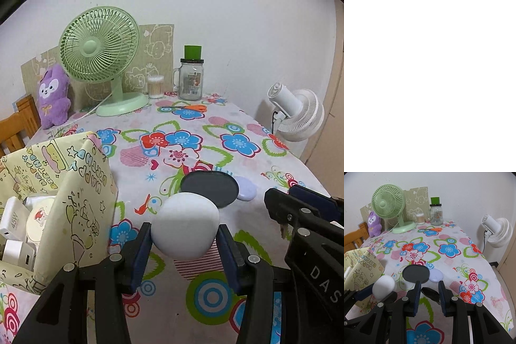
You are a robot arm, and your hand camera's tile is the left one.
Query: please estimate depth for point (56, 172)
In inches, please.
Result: Approximately 6.8 in
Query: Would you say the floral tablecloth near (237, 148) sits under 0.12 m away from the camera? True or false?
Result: False
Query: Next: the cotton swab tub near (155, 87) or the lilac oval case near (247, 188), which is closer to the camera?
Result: The lilac oval case
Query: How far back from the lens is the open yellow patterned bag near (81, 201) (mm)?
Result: Approximately 113 mm
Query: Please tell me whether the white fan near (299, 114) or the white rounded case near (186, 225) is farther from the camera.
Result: The white fan
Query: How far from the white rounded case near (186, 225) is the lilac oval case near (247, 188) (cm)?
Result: Approximately 14.0 cm
